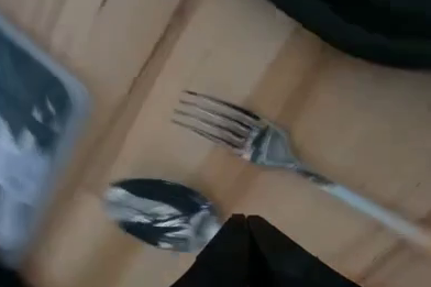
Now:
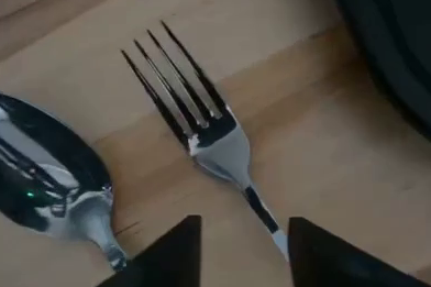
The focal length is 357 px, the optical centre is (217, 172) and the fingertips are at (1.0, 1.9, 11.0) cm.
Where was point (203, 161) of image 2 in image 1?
[260, 161]
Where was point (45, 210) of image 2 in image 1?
[181, 235]
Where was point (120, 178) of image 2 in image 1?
[214, 195]
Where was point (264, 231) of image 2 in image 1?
[325, 191]
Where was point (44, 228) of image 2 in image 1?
[187, 248]
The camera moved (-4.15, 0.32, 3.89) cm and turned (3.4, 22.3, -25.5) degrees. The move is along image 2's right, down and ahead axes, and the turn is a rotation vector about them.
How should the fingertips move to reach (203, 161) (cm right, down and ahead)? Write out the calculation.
Same point in image 1: (260, 161)
Lens distortion: small
Corrected for the turn = (260, 161) rotated by (-3.4, -22.3, 25.5) degrees = (119, 170)
Shift in x = 119 − 203 = -84 px
Pixels from centre = 119 − 217 = -98 px
Depth = (focal length × move right − pixels from centre × move ahead) / shift = (357 × (-4.15) − (-98) × 3.89) / (-84) = (-1481.55 − (-381.22)) / (-84) = -1100.33 / (-84) = 13.1 cm
Right of the camera = (x − centre x) × depth / focal length = (203 − 217) × 13.1 / 357 = -0.5 cm
Down from the camera = (y − centre y) × depth / focal length = (161 − 172) × 13.1 / 357 = -0.4 cm
From the fingertips = (right, down, depth) − fingertips = (-0.5, -0.4, 13.1) − (1.0, 1.9, 11.0) = (-1.5, -2.3, 2.1) cm
Is that point where the fingertips would close? no
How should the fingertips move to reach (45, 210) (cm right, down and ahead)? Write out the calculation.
Same point in image 1: (181, 235)
Lens distortion: small
Corrected for the turn = (181, 235) rotated by (-3.4, -22.3, 25.5) degrees = (-4, 208)
Shift in x = -4 − 45 = -49 px
Pixels from centre = -4 − 217 = -221 px
Depth = (focal length × move right − pixels from centre × move ahead) / shift = (357 × (-4.15) − (-221) × 3.89) / (-49) = (-1481.55 − (-859.69)) / (-49) = -621.86 / (-49) = 12.7 cm
Right of the camera = (x − centre x) × depth / focal length = (45 − 217) × 12.7 / 357 = -6.1 cm
Down from the camera = (y − centre y) × depth / focal length = (210 − 172) × 12.7 / 357 = 1.4 cm
From the fingertips = (right, down, depth) − fingertips = (-6.1, 1.4, 12.7) − (1.0, 1.9, 11.0) = (-7.1, -0.5, 1.7) cm
Is that point where the fingertips would close? no
